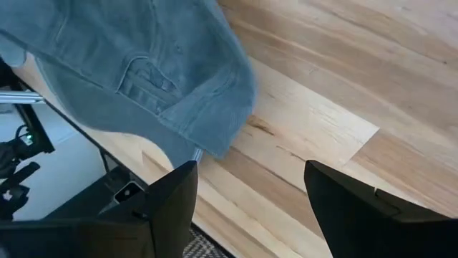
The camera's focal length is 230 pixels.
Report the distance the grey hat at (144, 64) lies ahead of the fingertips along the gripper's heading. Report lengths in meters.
~0.132 meters
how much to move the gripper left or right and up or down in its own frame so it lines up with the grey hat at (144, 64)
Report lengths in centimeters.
left: 9.5 centimeters and up: 3.5 centimeters
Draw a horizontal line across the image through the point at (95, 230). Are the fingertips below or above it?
above
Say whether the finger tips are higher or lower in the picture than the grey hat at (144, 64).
lower
